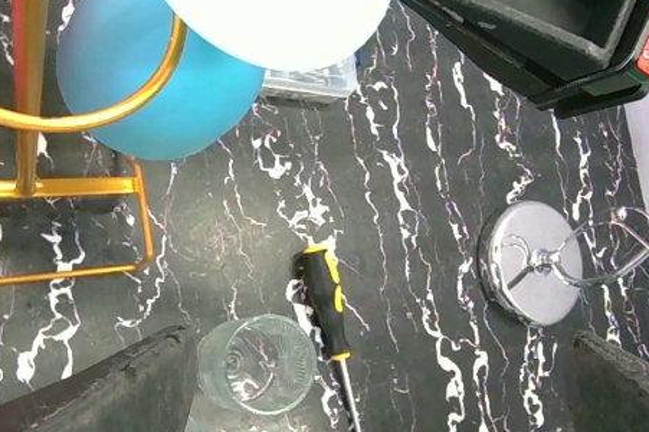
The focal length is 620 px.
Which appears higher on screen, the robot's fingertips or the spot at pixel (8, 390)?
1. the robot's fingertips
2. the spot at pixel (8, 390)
1
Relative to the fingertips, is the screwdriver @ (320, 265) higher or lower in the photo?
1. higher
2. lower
1
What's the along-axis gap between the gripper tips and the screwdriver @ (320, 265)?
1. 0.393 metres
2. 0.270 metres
2
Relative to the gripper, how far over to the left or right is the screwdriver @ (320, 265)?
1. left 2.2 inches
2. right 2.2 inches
1
